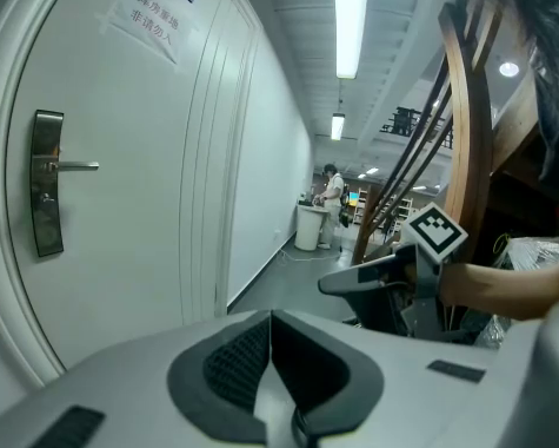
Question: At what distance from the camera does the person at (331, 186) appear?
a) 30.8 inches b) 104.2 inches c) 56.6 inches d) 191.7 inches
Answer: b) 104.2 inches

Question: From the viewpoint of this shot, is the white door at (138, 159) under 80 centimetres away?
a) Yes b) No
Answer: a) Yes

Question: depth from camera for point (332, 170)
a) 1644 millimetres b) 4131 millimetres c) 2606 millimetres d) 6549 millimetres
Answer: c) 2606 millimetres

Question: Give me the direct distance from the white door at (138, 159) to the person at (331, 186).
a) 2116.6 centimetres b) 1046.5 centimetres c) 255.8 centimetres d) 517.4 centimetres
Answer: c) 255.8 centimetres

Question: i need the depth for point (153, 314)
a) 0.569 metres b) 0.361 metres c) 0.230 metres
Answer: a) 0.569 metres

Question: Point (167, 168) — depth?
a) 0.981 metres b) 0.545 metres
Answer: b) 0.545 metres

